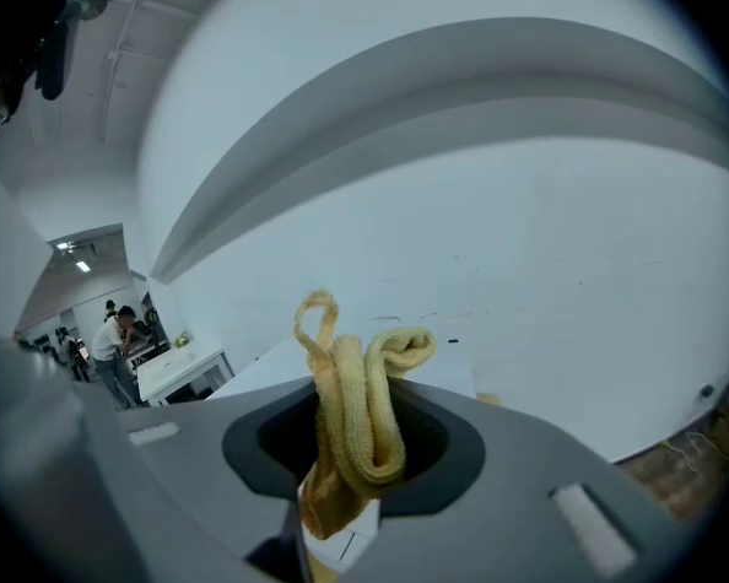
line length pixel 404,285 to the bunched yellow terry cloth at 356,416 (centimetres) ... 36.8
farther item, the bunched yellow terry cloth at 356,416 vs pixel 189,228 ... pixel 189,228
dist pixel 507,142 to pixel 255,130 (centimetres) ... 53.7
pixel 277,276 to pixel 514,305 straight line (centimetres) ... 67.8
